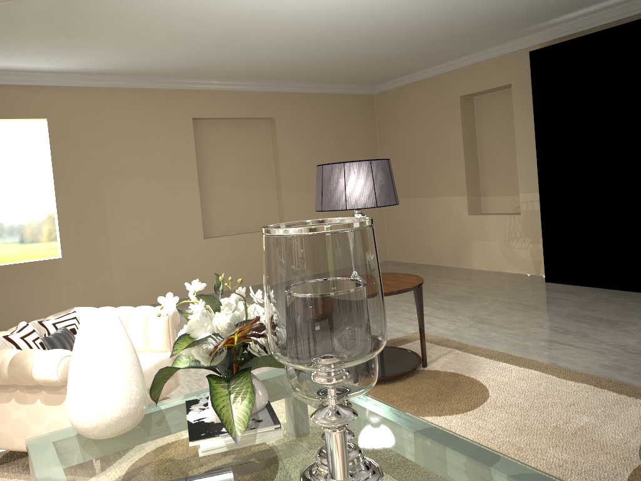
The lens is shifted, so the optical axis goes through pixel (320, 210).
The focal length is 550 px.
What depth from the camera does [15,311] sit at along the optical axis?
5130mm

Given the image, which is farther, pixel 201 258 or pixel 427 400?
pixel 201 258

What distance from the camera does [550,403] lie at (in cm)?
248

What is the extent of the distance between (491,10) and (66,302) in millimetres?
4672

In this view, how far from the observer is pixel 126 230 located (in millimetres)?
5674

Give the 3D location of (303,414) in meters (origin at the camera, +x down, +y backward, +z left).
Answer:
(2.06, -5.60, 0.17)

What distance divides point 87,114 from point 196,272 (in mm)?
1971

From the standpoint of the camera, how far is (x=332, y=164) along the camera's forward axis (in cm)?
294

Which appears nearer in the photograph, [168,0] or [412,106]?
[168,0]

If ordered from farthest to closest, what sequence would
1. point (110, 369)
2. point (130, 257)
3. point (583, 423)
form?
point (130, 257) > point (583, 423) > point (110, 369)

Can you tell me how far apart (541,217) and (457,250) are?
144 centimetres

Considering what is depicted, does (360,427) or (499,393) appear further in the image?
(360,427)

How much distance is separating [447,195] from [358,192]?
3830mm

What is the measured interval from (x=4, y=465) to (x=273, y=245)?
6.65ft

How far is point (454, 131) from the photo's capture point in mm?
6312

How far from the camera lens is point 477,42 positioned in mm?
5523

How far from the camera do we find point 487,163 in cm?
625

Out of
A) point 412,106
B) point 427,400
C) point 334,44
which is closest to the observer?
point 427,400

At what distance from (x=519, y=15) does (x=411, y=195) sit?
9.21 ft

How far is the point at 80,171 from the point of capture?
544 centimetres

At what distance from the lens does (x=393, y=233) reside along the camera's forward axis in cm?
738

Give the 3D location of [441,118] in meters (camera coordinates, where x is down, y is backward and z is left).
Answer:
(-1.07, -6.46, -1.40)

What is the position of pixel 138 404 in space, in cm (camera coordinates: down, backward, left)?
(63, -181, 59)
